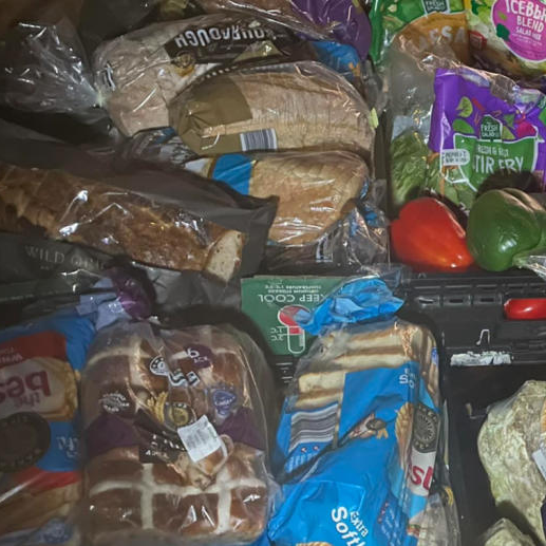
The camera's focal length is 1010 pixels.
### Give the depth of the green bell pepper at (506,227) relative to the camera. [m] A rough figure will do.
1.03 m

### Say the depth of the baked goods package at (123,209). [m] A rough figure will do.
0.97 m

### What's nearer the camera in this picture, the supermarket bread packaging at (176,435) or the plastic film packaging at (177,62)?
The supermarket bread packaging

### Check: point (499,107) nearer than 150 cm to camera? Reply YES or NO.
YES

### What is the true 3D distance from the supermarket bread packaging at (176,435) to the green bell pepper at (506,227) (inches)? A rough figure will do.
15 in

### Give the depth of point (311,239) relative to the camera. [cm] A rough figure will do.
105 cm

